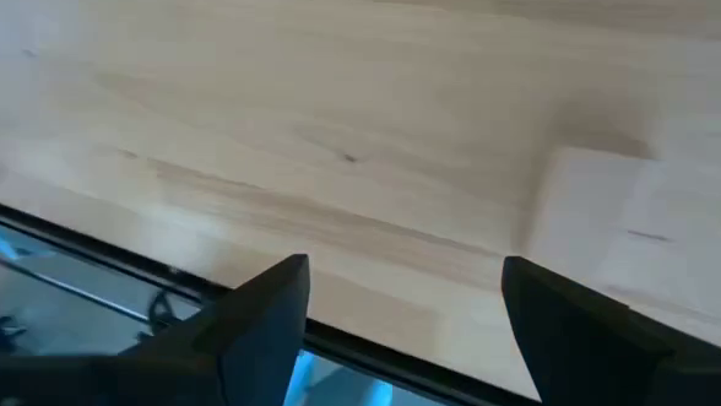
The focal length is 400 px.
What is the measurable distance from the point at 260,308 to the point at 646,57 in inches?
4.99

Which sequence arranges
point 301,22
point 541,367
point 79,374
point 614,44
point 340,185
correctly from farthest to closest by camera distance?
point 340,185
point 301,22
point 614,44
point 541,367
point 79,374

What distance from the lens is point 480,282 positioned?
18.5 cm

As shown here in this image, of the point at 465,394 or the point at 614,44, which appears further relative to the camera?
the point at 465,394

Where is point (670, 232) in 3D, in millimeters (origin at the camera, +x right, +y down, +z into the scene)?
(110, 10, 135)

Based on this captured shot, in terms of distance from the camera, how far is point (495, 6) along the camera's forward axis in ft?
0.405

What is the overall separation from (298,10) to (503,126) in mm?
91

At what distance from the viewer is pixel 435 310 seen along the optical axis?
0.208 metres

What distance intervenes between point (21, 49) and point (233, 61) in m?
0.168

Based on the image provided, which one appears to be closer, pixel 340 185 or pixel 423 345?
pixel 340 185

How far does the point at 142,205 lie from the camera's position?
28.1 cm

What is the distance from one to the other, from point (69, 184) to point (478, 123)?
1.047 feet

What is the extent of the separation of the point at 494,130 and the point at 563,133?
23 millimetres

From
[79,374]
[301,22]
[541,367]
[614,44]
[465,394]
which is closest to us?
[79,374]

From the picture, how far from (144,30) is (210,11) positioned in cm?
4.8

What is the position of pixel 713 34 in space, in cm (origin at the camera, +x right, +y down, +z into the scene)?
(9.6, -4.6, 10.3)

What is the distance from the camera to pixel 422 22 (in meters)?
0.136

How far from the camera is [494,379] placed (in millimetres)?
216

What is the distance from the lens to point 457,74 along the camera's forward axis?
0.459 ft

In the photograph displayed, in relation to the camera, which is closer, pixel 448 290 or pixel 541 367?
pixel 541 367

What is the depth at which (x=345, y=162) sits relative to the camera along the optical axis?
18.3 cm

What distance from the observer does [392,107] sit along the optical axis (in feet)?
0.519

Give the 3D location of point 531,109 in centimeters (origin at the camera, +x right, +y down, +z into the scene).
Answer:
(6.0, -3.2, 13.5)
